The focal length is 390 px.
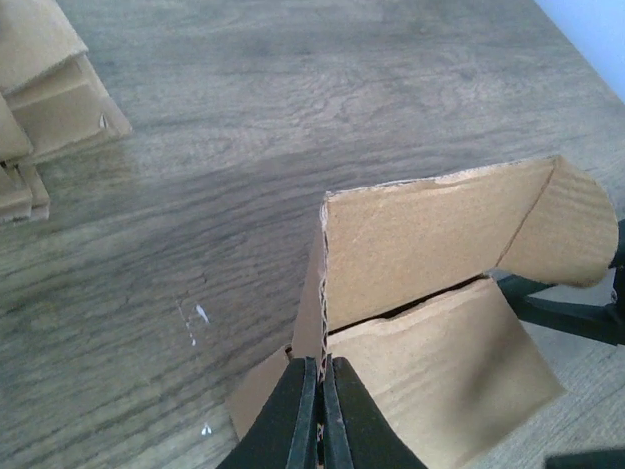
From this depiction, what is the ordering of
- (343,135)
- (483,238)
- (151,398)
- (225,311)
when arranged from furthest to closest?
(343,135)
(225,311)
(151,398)
(483,238)

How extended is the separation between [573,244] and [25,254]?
274 mm

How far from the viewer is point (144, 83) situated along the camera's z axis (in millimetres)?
295

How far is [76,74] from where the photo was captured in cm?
25.6

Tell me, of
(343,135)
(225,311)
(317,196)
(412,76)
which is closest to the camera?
(225,311)

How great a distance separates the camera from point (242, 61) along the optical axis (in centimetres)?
33.7

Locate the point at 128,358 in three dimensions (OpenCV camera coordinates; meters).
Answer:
(-0.099, 0.067, 0.210)

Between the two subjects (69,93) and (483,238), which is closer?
(483,238)

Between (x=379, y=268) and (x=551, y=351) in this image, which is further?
(x=551, y=351)

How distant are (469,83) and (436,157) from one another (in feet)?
0.440

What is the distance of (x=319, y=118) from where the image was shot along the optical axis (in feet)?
1.100

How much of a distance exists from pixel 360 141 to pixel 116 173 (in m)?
0.192

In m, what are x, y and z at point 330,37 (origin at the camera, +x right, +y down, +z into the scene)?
(0.018, -0.196, 0.390)

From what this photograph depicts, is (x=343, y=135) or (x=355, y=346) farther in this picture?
(x=343, y=135)

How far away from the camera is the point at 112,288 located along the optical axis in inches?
8.80

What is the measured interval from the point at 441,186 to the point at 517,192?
0.046 metres

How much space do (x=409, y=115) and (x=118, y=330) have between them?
30.5 cm

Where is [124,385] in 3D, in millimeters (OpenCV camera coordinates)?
(-99, 79, 204)

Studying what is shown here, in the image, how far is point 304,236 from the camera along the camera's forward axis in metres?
0.278

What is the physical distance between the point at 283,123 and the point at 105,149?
0.436 ft

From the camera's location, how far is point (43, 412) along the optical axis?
189 mm

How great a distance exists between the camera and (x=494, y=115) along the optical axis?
0.417 meters

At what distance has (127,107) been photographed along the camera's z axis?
281mm
